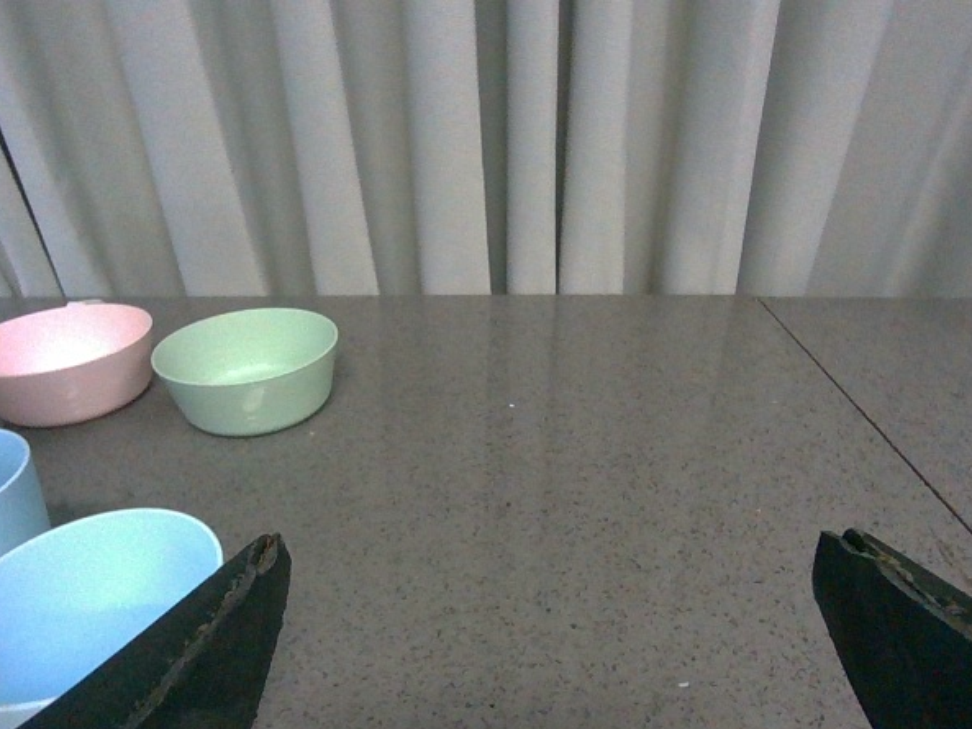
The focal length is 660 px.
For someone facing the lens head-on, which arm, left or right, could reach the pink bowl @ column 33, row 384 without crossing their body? right
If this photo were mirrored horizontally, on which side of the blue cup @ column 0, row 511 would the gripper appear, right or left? left
